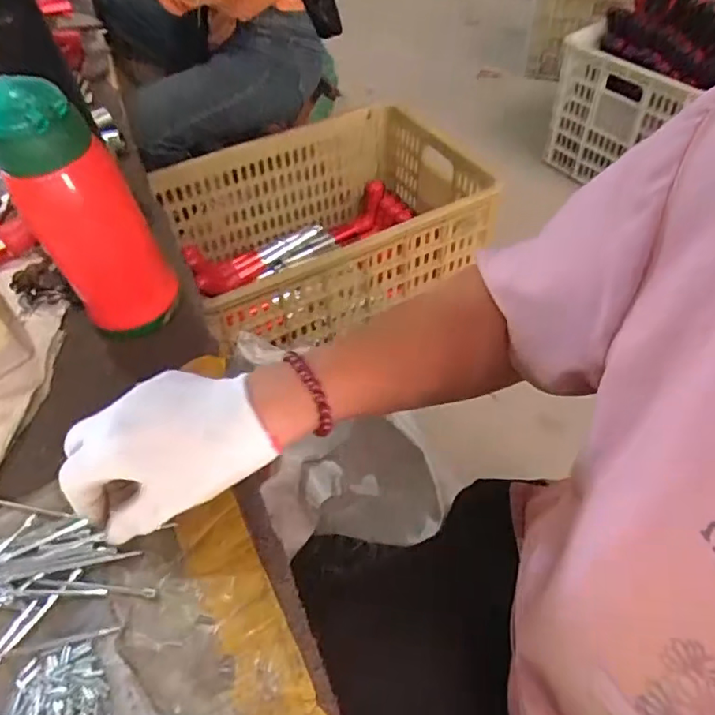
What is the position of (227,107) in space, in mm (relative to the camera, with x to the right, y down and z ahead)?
(-294, -566, 1269)

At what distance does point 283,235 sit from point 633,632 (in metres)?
1.281

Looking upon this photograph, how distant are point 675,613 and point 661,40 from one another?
1585 millimetres

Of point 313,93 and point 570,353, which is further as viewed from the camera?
point 313,93

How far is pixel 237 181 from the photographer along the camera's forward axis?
4.164ft

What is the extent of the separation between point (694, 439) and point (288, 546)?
503 millimetres

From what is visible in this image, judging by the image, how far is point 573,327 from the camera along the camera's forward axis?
0.303 m

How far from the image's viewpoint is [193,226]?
1298 mm

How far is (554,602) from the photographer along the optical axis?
1.019ft

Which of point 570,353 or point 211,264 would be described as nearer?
point 570,353

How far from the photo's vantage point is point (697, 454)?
0.725ft

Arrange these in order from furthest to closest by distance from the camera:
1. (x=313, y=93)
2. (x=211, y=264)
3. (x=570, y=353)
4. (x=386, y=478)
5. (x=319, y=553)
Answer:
(x=313, y=93), (x=211, y=264), (x=319, y=553), (x=386, y=478), (x=570, y=353)

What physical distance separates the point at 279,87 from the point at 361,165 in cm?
28.2

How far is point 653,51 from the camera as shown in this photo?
55.63 inches

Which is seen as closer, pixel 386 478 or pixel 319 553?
pixel 386 478

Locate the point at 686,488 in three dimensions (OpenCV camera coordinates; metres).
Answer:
(0.133, 0.053, 0.226)

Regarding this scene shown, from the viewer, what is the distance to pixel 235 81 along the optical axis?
1341 millimetres

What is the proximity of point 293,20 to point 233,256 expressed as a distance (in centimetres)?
57.6

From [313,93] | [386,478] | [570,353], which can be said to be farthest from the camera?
[313,93]

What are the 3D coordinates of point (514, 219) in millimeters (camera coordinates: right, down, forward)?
(309, -271, 1100)

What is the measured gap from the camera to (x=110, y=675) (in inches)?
12.96

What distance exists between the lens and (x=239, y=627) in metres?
0.340

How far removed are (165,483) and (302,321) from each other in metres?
0.725
